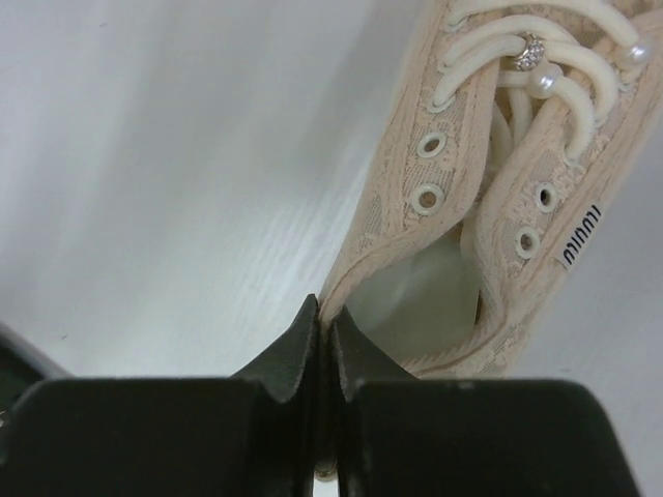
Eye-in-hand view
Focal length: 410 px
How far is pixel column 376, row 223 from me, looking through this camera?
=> 13.0 centimetres
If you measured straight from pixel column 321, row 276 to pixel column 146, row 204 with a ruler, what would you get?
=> 11.2 centimetres
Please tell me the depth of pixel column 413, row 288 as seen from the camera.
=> 16.3 centimetres
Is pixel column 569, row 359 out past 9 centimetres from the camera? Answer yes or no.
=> yes
